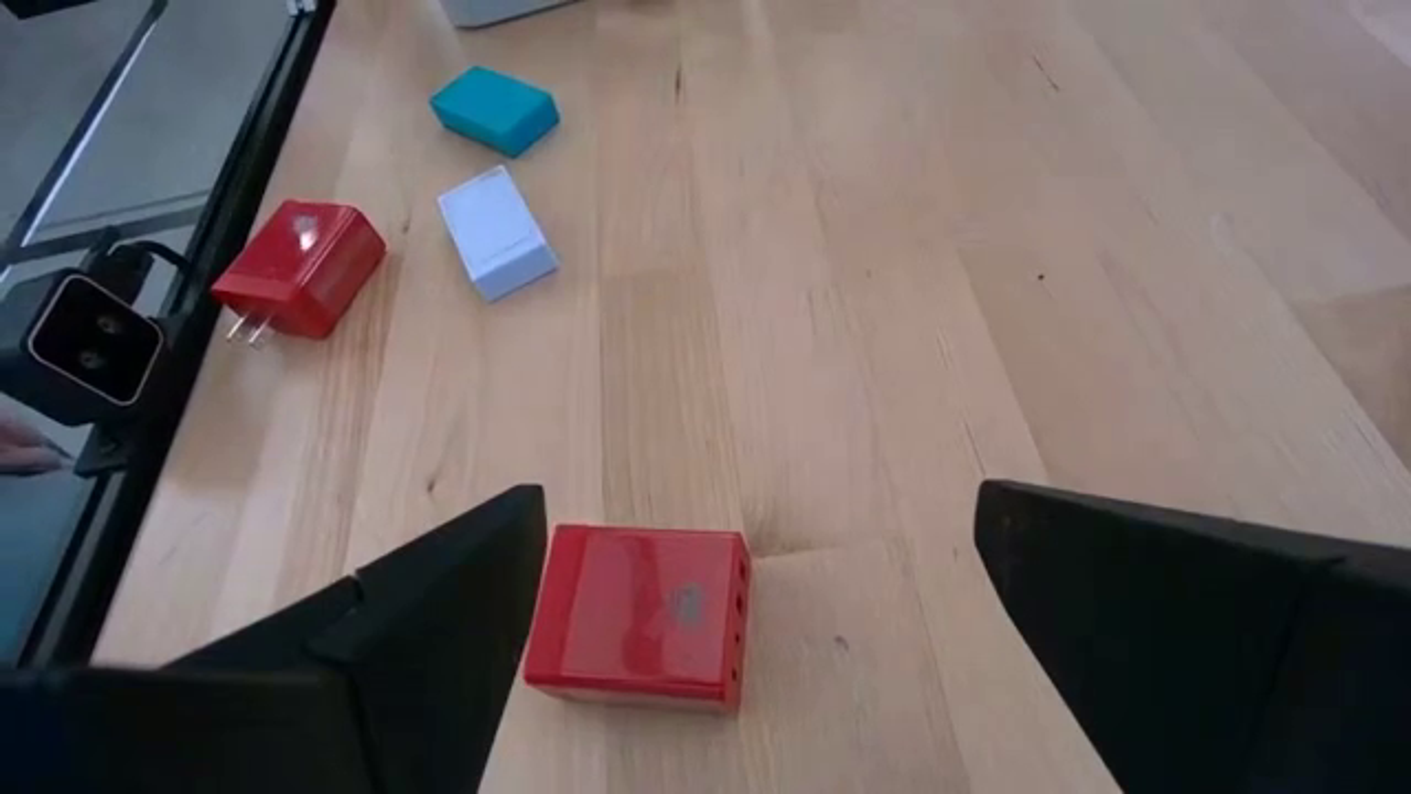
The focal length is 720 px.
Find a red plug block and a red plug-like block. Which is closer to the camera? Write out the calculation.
Red plug block: at (300, 267), depth ~ 29.9 cm
Red plug-like block: at (644, 592), depth ~ 19.4 cm
Comparison: 19.4 < 29.9
Closer to the camera: red plug-like block
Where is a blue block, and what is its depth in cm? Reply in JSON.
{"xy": [492, 109], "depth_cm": 35.8}
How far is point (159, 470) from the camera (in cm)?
29.5
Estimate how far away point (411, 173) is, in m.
0.366
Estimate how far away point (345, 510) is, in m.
0.261
